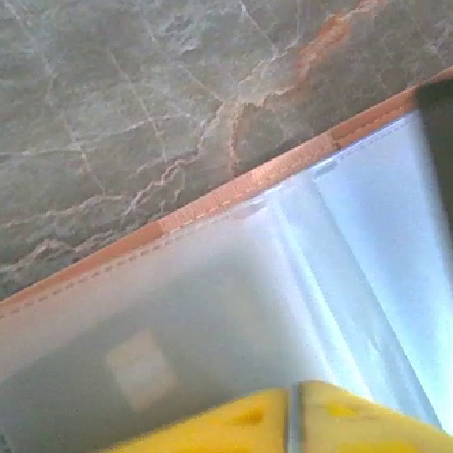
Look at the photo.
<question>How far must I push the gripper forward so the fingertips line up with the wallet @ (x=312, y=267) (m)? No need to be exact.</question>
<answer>0.03</answer>
